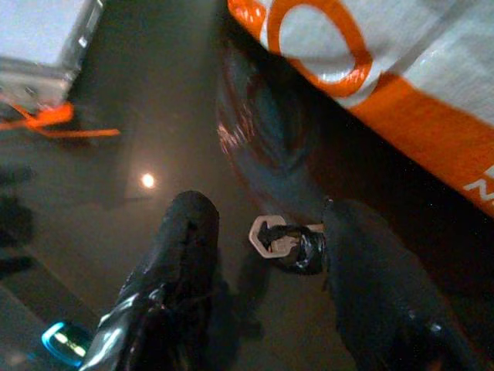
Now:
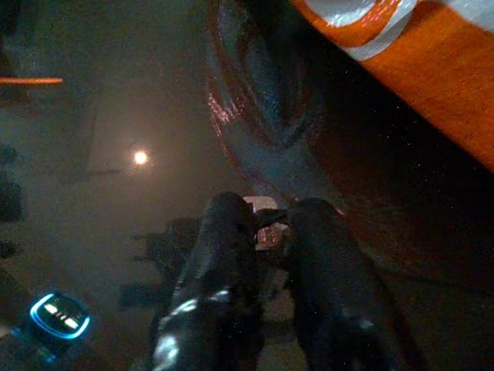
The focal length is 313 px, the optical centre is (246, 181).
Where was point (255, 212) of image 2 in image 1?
[269, 228]
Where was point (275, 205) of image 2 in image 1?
[284, 222]
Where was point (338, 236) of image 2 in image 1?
on the gripper
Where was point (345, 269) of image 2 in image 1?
on the gripper
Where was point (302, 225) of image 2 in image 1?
on the gripper
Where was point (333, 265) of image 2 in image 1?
on the gripper
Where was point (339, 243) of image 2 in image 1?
on the gripper
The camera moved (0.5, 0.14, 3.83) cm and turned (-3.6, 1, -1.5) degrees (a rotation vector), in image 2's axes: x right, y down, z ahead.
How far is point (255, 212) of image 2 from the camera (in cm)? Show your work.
Same point in image 1: (269, 228)
Lens distortion: small
With the camera's turn undone = (269, 228) rotated by (3.6, -1, 1.5) degrees = (262, 209)
Shift in x = 262 - 255 = 7 px, too small to triangulate
Estimated depth ≈ 9.9 cm
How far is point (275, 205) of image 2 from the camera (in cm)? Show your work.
Same point in image 1: (284, 222)
Lens distortion: small
With the camera's turn undone = (284, 222) rotated by (3.6, -1, 1.5) degrees = (277, 203)
Shift in x = 277 - 275 = 2 px, too small to triangulate
Estimated depth ≈ 10.5 cm
